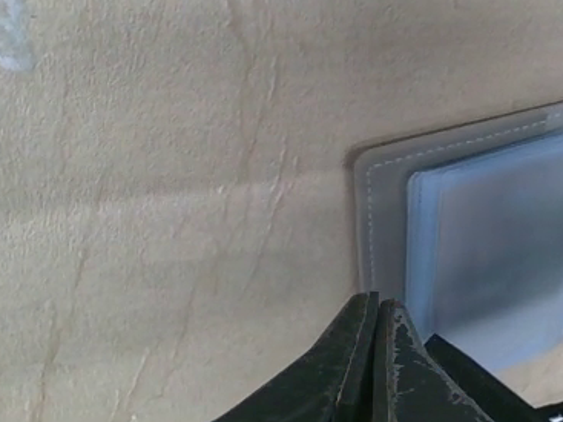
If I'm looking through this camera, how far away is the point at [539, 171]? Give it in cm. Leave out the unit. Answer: 18.2
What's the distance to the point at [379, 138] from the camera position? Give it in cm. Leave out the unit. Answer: 17.4
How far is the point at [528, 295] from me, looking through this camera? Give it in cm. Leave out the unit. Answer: 21.3
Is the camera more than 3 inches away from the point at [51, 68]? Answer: Yes.
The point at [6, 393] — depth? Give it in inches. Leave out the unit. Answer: 7.6
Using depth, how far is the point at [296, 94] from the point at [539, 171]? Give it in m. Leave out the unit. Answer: 0.075
